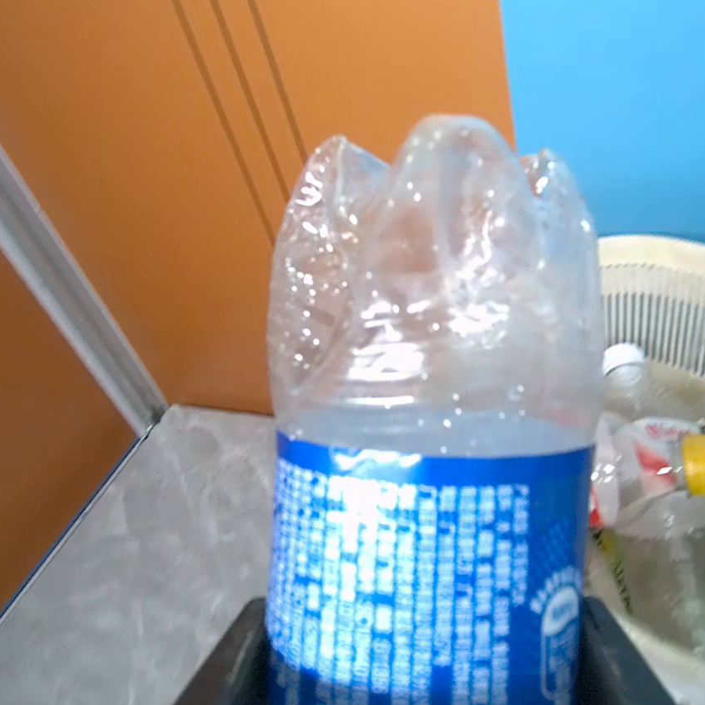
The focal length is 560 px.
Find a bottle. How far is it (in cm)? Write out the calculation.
Pixel: (437, 314)
Opposite edges: (278, 467), (589, 471)
Apparent size = √((589 − 278)² + (471 − 467)²) = 311 px
Real size ≈ 4.5 cm
Depth = focal length × real size / apparent size = 560 × 4.5 / 311 = 8.1 cm
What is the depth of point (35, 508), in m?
0.725
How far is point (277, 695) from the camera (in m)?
0.077
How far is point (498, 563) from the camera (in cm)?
7.2
